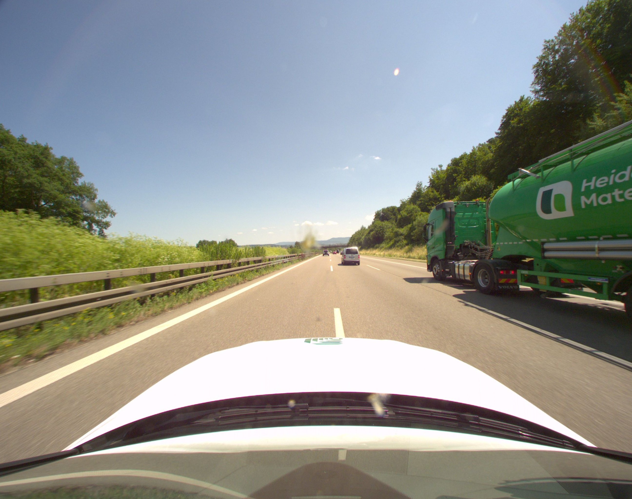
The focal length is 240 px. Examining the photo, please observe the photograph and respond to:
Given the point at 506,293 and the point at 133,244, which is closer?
the point at 133,244

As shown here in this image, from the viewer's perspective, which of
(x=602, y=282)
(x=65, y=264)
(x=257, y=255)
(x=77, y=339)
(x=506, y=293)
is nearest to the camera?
(x=77, y=339)

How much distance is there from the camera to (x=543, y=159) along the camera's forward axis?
19.5 ft

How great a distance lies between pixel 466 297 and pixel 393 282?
382 cm

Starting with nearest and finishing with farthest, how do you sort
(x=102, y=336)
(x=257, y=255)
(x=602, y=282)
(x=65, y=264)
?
(x=102, y=336) → (x=602, y=282) → (x=65, y=264) → (x=257, y=255)

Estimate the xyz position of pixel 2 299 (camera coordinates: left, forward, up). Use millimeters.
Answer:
(5501, 4086, -868)

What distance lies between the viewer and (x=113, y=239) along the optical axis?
713cm

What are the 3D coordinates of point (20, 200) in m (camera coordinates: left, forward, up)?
(59.00, 46.50, 9.30)

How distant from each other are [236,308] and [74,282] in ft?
10.5

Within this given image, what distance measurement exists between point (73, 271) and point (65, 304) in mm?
1429

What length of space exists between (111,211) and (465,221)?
74643 mm

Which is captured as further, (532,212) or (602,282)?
(532,212)

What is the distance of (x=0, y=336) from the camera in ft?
12.6

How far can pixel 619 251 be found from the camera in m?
4.36

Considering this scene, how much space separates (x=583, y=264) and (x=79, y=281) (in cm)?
1078

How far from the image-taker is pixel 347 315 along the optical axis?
5.45 meters

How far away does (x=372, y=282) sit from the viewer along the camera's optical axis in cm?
1097

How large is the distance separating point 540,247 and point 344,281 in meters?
7.14

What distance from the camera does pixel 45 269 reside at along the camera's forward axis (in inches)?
193

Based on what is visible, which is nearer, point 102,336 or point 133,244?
point 102,336

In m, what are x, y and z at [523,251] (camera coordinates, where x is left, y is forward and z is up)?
(-6.31, 7.34, -0.11)

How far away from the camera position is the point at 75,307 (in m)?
4.35

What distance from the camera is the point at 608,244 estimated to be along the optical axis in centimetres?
450
